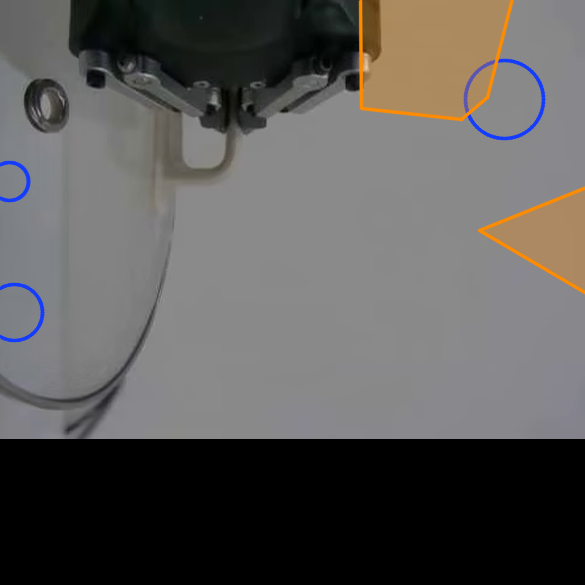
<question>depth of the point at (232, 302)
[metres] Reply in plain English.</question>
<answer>The picture puts the point at (232, 302) at a depth of 0.559 meters.</answer>
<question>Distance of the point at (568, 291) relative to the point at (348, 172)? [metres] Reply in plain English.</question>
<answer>The distance of the point at (348, 172) from the point at (568, 291) is about 0.399 meters.</answer>
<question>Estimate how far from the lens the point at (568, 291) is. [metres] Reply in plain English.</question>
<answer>The z-distance from the camera to the point at (568, 291) is 0.654 meters.</answer>
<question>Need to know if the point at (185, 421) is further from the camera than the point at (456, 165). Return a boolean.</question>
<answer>False</answer>
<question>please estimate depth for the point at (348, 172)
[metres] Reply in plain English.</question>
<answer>Relative to the camera, the point at (348, 172) sits at a depth of 0.606 meters.</answer>
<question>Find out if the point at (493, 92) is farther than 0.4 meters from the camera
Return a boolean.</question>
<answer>True</answer>
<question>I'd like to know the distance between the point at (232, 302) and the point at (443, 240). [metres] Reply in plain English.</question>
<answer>distance from the point at (232, 302) to the point at (443, 240) is roughly 0.338 meters</answer>
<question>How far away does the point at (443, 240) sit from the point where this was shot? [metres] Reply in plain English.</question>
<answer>The point at (443, 240) has a depth from the camera of 0.628 meters.</answer>
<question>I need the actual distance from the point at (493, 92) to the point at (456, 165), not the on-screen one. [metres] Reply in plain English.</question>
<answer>Going straight from the point at (493, 92) to the point at (456, 165) covers 0.140 meters.</answer>
